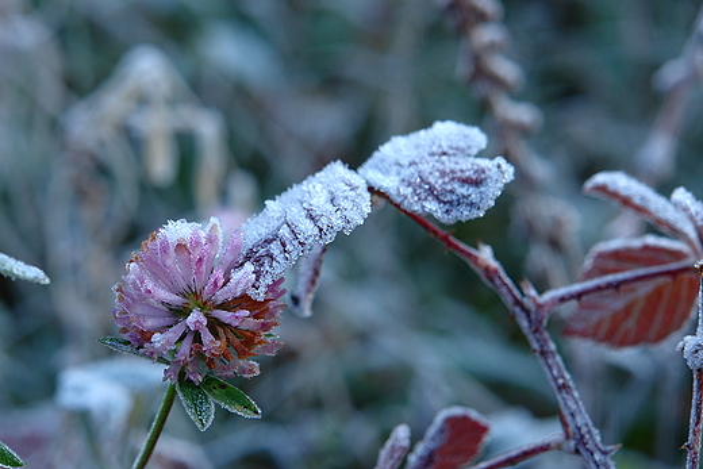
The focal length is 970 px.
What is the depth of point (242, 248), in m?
0.132
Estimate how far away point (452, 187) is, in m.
0.134
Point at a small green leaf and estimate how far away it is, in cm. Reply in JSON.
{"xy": [127, 348], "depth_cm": 12.9}
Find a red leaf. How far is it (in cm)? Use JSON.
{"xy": [636, 296], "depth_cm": 16.6}
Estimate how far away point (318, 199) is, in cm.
13.0
